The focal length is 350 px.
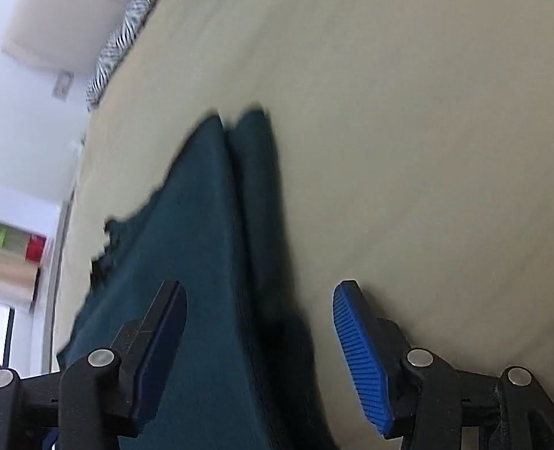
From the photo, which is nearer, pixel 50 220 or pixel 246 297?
pixel 246 297

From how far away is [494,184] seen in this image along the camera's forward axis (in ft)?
0.284

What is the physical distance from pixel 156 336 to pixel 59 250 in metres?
1.887

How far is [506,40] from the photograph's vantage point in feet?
0.287

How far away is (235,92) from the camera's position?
0.243 meters

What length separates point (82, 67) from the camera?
1.577 m

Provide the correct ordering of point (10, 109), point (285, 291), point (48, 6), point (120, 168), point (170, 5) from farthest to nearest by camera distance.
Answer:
point (10, 109)
point (48, 6)
point (170, 5)
point (120, 168)
point (285, 291)

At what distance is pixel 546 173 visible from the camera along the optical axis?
74 mm

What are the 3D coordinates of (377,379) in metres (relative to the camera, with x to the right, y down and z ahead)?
(0.023, 0.036, 0.075)

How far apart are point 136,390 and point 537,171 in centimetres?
11.2

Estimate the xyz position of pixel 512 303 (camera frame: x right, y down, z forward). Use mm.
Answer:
(61, 21, 76)

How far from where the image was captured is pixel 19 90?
1.599m

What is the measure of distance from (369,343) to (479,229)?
0.144 ft

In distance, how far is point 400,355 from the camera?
0.080 meters

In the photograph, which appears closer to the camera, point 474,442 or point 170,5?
point 474,442

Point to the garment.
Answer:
[205,290]

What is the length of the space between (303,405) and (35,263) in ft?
8.360

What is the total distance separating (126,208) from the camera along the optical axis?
1.320ft
